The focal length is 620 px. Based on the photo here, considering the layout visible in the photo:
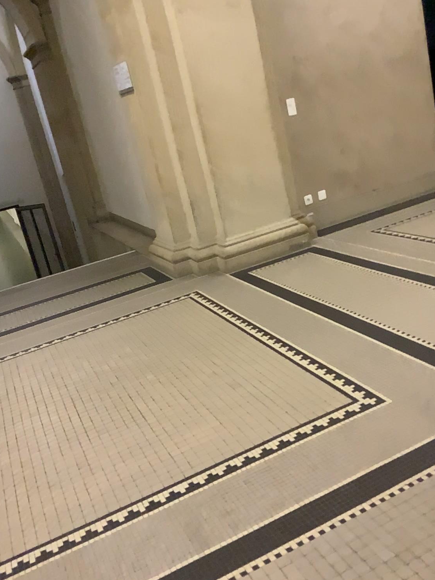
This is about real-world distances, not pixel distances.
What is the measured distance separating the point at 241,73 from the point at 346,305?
214 centimetres

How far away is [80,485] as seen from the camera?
2.58 meters

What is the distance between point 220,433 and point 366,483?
75 centimetres

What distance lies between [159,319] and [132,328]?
19 centimetres

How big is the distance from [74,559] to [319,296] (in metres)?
2.36

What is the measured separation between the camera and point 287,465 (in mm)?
2381

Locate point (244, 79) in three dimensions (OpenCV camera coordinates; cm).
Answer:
(21, -166, 480)

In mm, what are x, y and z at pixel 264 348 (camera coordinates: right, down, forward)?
(264, 328, 3481)

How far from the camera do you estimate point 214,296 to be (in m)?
4.55

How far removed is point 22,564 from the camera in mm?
2199

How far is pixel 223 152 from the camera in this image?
4.95 meters

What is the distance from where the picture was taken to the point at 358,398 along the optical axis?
107 inches

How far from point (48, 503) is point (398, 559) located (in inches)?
54.6

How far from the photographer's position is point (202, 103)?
487 centimetres

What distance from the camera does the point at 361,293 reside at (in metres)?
3.92

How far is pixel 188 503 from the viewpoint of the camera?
2308 mm

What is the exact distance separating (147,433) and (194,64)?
313 cm

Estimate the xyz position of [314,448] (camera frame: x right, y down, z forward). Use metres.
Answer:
(0.38, 0.62, 2.45)
